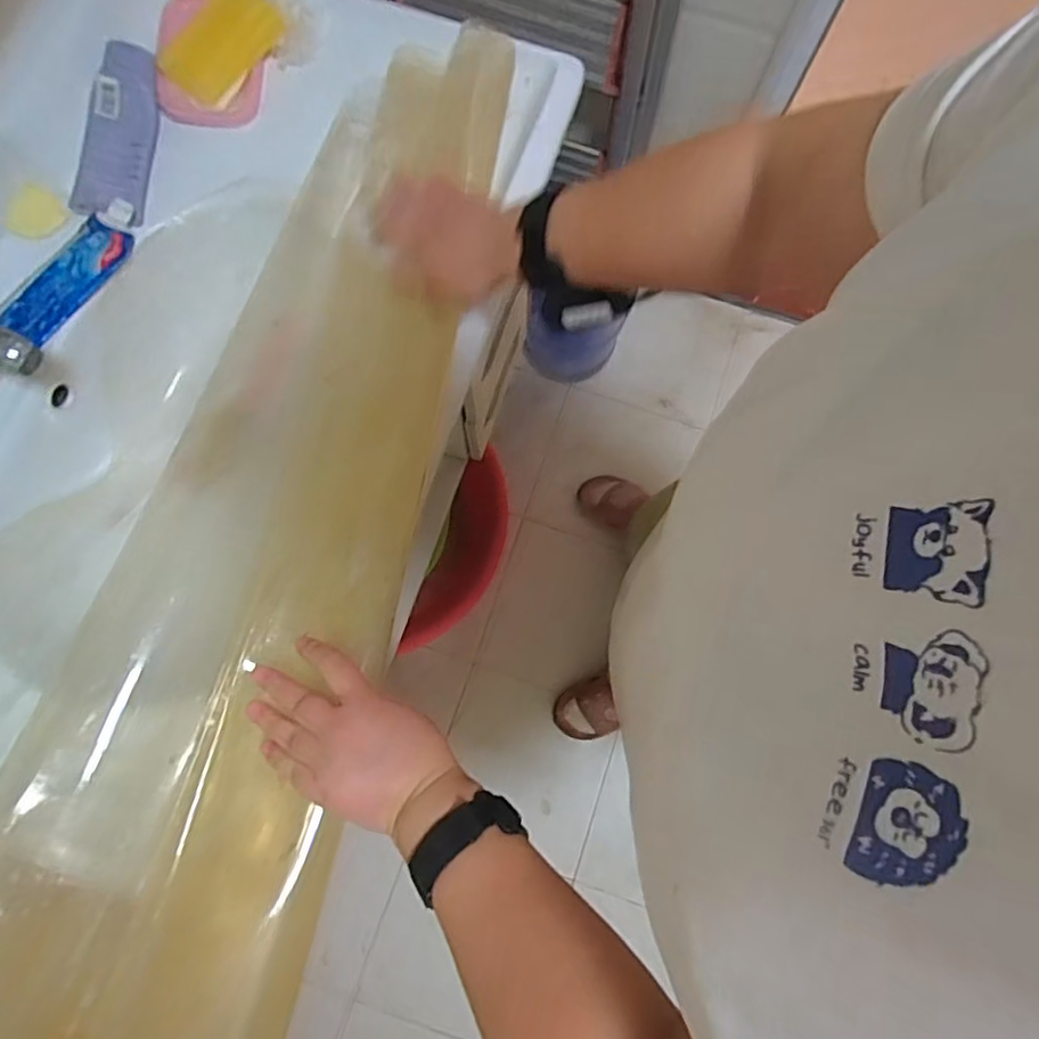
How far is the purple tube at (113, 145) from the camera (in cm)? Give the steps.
Edges: (136, 45), (102, 213)
Actual span ≈ 15.9 cm
Span in pixels = √((136 − 102)² + (213 − 45)²) = 171 px
Focal length ≈ 650 px
Depth = focal length × actual span ÷ span in pixels = 650 × 15.9 ÷ 171 = 60.4 cm
